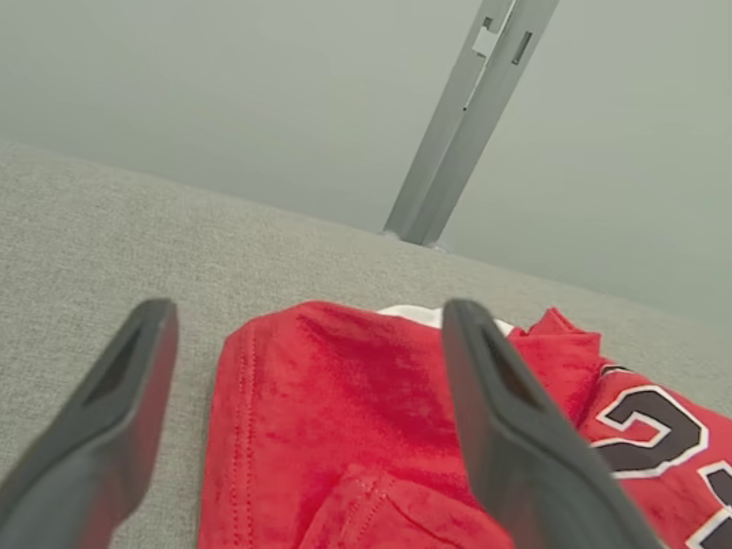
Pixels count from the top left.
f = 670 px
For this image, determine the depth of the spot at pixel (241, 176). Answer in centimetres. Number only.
74
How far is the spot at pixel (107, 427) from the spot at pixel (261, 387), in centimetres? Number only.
17
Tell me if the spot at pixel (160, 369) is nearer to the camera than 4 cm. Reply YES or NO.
NO.
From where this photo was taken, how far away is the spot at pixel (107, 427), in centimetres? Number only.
7
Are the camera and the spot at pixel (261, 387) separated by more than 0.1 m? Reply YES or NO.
YES.
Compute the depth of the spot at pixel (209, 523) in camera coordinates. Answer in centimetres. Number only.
21
